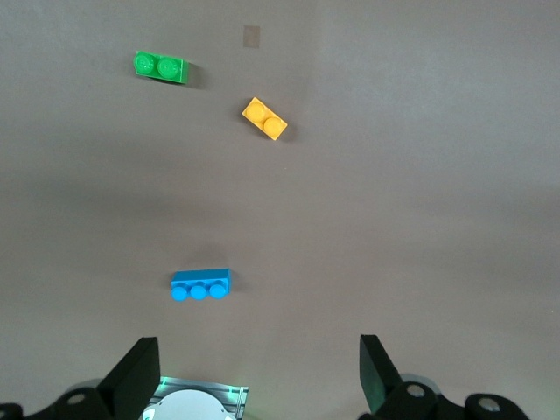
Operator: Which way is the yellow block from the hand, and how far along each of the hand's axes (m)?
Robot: The end effector reaches the yellow block with its fingertips after moving 0.026 m to the left, 0.176 m up and 0.330 m forward.
